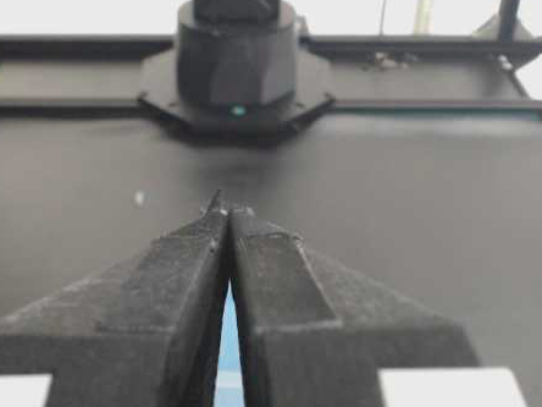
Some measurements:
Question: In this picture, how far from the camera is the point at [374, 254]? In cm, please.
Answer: Maybe 61.6 centimeters.

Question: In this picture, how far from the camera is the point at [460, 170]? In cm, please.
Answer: Maybe 74.1 centimeters.

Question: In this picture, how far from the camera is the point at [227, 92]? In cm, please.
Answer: Maybe 76.1 centimeters.

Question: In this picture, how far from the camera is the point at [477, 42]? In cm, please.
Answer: Maybe 99.2 centimeters.

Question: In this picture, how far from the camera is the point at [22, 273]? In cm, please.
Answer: Maybe 58.2 centimeters.

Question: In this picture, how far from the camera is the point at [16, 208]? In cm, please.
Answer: Maybe 66.1 centimeters.

